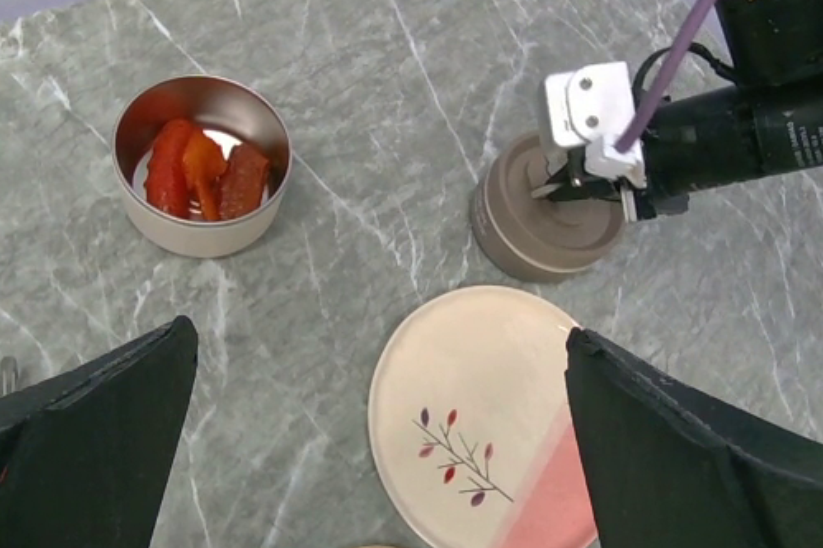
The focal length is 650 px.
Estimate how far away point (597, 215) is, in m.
0.508
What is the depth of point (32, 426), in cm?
8.6
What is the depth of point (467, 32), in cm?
62.9
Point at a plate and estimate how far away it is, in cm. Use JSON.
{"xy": [475, 449], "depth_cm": 46.7}
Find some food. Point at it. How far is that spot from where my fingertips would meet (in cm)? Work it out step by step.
Where the fingertips would meet: pixel (379, 340), depth ~ 14.9 cm
Food: pixel (244, 184), depth ~ 46.4 cm
Ahead = object depth - fingertip depth = 46.4 - 14.9 = 31.5 cm
Right of the fingertips ~ -10.9 cm
Down from the fingertips ~ -7.5 cm
Straight-line distance = sqrt(ahead**2 + right**2 + down**2) = sqrt(31.5**2 + (-10.9)**2 + (-7.5)**2) = 34.2 cm
